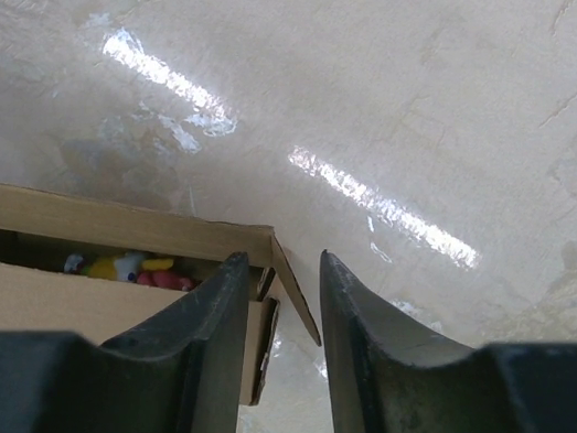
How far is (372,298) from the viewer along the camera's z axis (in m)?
0.10

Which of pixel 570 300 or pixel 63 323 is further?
pixel 570 300

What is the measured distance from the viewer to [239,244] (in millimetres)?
179

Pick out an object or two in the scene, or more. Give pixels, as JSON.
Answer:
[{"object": "box", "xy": [35, 269]}]

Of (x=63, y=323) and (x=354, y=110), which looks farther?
(x=354, y=110)

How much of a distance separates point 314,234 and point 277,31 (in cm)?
13.0

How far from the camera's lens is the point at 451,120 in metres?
0.27

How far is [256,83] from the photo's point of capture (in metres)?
0.27

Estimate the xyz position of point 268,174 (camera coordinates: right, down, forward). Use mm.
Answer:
(-13, -27, 275)

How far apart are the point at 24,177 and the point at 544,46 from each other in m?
0.34

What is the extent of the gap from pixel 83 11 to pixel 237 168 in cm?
14.2

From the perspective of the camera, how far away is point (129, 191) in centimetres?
27.9

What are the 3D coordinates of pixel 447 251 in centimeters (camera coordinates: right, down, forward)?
(10.0, 2.2, 27.3)

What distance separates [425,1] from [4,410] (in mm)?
297

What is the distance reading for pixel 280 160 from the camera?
0.899 feet

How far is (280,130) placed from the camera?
0.27m

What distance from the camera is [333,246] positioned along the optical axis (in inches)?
10.85
